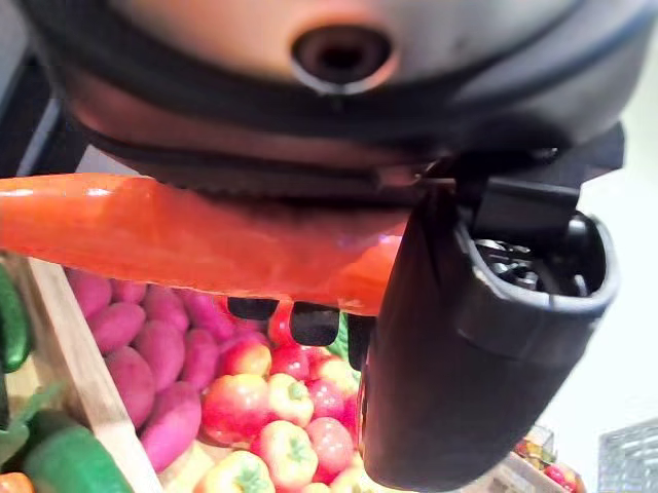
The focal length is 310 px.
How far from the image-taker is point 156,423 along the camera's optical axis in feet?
0.984

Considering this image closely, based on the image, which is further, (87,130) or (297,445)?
(297,445)

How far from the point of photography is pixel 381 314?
0.070 m

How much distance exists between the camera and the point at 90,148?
487mm

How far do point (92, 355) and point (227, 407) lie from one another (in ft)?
0.475

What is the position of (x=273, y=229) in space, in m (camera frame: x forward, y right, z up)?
(0.089, -0.020, 0.010)

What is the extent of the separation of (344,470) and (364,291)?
1.178ft

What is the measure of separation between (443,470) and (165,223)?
0.097m

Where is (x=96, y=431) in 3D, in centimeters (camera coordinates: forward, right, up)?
(25.0, -20.0, -13.7)

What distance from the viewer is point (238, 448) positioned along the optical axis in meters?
0.343

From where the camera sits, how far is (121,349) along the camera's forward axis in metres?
0.357

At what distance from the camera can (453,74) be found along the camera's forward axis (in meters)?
0.040

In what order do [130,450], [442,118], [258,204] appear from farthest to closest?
[130,450], [258,204], [442,118]

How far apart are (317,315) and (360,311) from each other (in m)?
0.042

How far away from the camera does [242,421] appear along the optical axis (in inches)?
13.69

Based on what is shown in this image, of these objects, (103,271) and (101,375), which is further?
(101,375)

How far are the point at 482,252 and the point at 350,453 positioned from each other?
0.417 meters

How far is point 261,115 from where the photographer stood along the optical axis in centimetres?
4.4

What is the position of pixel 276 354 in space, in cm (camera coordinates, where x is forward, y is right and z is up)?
(47.9, -10.2, -14.1)

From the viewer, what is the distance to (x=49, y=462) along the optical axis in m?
0.209

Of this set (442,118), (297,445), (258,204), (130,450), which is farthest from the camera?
(297,445)

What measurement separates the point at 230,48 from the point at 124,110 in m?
0.020

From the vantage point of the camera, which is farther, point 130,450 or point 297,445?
point 297,445
